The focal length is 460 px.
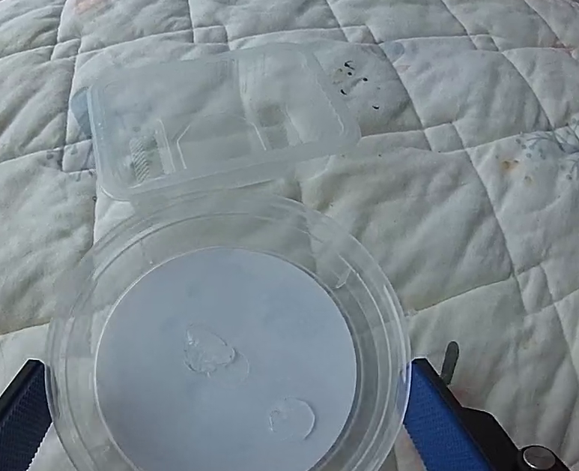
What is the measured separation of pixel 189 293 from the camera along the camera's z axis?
13.8 cm

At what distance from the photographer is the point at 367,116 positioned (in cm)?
19.4

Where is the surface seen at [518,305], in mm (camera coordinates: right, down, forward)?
(86, 25, 156)

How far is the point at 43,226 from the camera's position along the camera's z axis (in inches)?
6.08

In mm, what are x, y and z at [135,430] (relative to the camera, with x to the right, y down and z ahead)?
(-42, 56, 118)

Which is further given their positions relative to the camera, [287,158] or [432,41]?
[432,41]

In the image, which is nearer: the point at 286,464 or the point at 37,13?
the point at 286,464

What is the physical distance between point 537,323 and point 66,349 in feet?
0.533

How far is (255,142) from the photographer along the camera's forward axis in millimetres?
181

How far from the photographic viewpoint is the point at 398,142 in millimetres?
189

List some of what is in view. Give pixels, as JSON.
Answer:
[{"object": "rectangular clear tray", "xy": [216, 120]}, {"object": "round clear plastic container", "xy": [225, 373]}]

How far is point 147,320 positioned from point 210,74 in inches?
4.71

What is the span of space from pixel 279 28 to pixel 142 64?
72 millimetres

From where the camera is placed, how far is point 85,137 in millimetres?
177

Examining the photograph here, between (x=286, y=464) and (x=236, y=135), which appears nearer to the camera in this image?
(x=286, y=464)

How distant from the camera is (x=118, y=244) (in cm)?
14.2

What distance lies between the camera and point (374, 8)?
9.44 inches

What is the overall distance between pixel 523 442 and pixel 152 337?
12.7 centimetres
